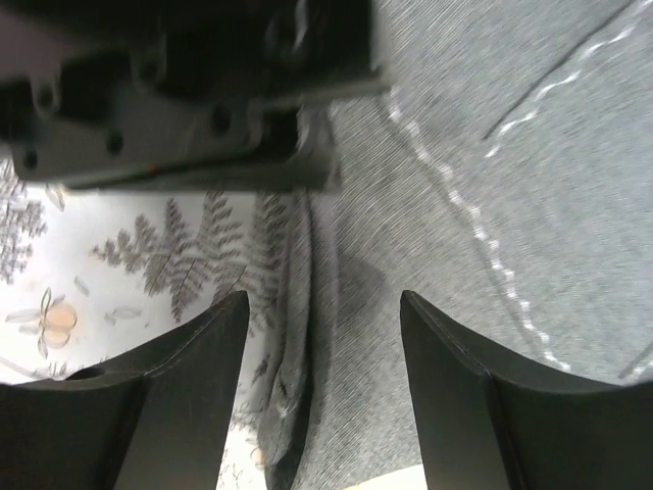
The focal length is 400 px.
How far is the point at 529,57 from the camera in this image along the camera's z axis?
0.17 metres

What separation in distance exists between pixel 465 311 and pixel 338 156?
100mm

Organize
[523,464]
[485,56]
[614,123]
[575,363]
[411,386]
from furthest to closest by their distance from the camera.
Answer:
1. [575,363]
2. [614,123]
3. [485,56]
4. [411,386]
5. [523,464]

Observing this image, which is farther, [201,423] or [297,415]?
[297,415]

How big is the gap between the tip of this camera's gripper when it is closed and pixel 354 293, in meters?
0.03

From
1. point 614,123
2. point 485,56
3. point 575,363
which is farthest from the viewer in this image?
point 575,363

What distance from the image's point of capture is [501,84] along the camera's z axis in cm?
16.7

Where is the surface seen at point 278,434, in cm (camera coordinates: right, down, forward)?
(-2.2, 8.3, 18.0)

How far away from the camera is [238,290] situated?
16.0 cm

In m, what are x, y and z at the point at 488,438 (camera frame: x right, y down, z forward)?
(0.027, 0.032, 0.067)

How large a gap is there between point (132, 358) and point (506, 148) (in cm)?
16.7

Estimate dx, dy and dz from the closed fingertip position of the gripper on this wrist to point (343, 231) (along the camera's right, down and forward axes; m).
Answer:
(0.008, -0.027, 0.016)

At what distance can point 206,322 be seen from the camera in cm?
10.9

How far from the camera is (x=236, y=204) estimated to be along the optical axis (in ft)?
0.49

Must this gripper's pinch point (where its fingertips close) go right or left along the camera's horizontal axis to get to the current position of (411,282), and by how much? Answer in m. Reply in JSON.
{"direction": "right", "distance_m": 0.040}

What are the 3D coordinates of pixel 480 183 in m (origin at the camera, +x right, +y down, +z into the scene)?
(0.068, -0.029, 0.178)

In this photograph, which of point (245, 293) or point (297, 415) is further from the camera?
point (297, 415)

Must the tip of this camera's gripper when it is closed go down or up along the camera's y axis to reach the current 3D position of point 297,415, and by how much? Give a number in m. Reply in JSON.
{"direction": "down", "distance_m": 0.055}

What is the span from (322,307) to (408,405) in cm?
7.4

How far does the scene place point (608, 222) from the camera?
0.20 metres

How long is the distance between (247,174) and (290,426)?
0.14m

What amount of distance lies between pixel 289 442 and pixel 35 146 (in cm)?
15.8

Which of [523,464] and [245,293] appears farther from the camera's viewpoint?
[245,293]

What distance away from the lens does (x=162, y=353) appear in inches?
3.44

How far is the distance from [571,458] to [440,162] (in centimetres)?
13.6

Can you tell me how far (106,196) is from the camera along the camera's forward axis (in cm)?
13.7

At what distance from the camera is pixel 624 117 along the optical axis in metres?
0.19
